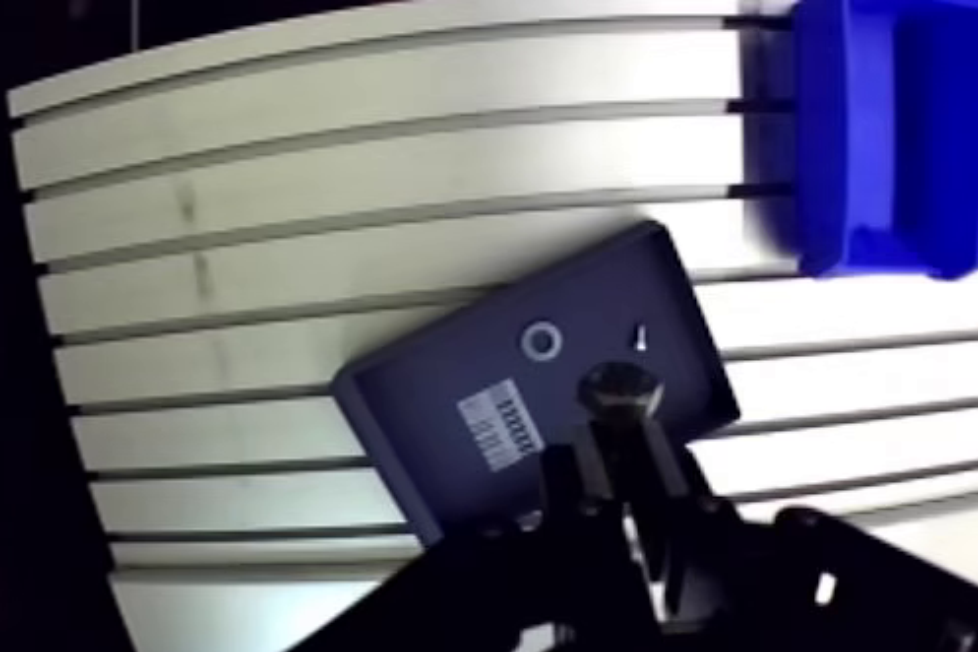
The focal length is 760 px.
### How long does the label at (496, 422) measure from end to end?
roughly 5.1 cm

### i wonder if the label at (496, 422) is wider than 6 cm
no

